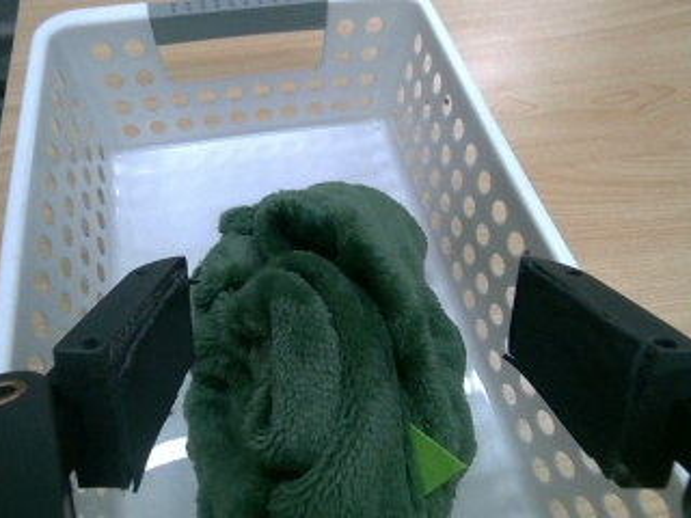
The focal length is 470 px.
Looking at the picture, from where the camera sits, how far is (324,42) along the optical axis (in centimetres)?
22.7

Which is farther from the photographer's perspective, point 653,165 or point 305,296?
point 653,165

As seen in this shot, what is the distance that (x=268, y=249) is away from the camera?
0.14m

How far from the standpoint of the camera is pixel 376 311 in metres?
0.13

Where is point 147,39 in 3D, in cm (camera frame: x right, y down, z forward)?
(-8.8, -9.8, 20.1)

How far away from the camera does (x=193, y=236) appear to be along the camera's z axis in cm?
22.5

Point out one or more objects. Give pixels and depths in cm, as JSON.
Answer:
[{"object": "white perforated basket", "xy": [61, 184], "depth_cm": 17.1}, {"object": "crumpled dark green fleece cloth", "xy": [331, 357], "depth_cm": 10.7}]

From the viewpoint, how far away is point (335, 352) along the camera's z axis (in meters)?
0.11

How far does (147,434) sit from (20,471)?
0.03m

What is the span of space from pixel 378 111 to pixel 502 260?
12.7 cm

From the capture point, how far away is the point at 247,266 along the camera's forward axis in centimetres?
14.4

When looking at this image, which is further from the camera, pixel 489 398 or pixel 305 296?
pixel 489 398

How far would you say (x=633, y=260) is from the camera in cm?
25.0

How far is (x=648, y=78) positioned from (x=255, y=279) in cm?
32.7

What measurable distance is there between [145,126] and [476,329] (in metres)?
0.19

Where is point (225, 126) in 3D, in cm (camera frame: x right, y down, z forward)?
(-6.5, -7.2, 25.0)

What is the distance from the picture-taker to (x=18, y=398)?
2.26 inches

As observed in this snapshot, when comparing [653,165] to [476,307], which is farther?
[653,165]
